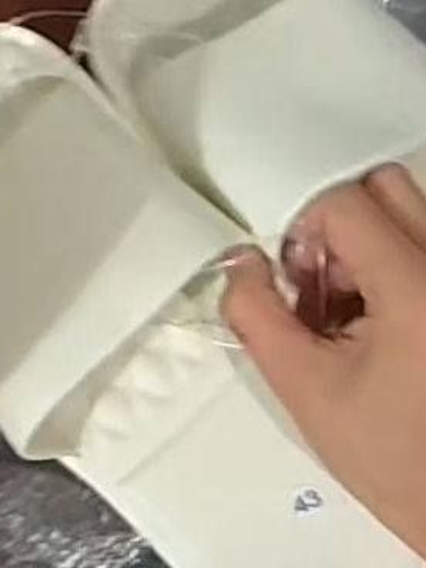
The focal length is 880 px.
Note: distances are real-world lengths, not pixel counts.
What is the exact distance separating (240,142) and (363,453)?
0.116 meters

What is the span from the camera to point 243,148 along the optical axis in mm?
317

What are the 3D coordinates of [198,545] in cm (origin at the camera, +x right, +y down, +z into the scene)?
(-0.6, 10.1, 33.9)

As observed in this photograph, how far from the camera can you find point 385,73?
0.323m

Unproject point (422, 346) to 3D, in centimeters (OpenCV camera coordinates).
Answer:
(6.5, 1.9, 27.8)

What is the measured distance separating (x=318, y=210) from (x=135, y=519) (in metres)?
0.142

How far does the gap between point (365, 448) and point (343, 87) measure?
0.411 ft

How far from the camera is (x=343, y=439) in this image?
296mm

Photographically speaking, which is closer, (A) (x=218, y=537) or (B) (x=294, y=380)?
(B) (x=294, y=380)

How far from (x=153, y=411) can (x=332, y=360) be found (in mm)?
83

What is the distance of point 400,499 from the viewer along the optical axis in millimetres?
296

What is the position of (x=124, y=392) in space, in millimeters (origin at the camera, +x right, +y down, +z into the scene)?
(-34, 42, 339)

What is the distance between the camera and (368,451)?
294 mm

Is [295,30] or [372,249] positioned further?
[295,30]

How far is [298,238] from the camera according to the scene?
0.983 feet

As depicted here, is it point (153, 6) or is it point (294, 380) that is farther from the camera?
point (153, 6)

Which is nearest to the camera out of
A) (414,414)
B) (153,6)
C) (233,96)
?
(414,414)

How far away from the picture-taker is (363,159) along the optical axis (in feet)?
0.995

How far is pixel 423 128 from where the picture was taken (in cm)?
31.1

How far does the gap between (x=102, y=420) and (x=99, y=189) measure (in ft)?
0.297

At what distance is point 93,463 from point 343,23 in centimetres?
19.4

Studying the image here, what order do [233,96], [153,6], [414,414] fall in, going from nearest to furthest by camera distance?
[414,414], [233,96], [153,6]

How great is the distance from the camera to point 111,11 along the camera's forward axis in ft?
1.209
